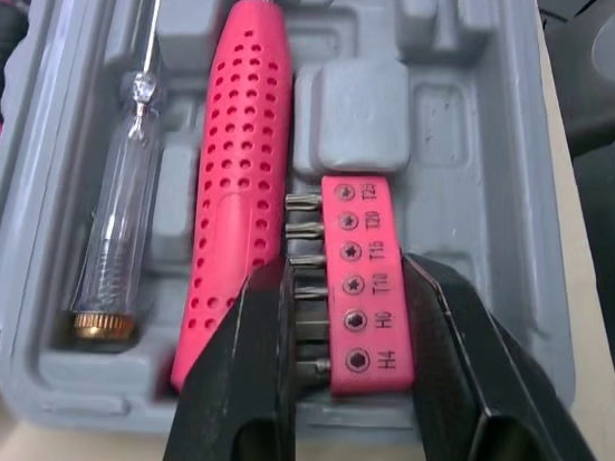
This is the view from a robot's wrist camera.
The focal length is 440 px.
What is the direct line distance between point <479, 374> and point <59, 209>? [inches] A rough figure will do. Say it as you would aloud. four inches
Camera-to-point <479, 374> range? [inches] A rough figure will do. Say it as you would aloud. two inches
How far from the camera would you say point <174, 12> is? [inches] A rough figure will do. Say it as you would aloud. five inches
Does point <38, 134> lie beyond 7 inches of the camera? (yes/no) no
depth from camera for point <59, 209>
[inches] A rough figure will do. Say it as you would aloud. four inches
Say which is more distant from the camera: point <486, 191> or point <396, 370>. point <486, 191>
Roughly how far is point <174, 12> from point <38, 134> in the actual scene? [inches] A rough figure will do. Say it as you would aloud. two inches
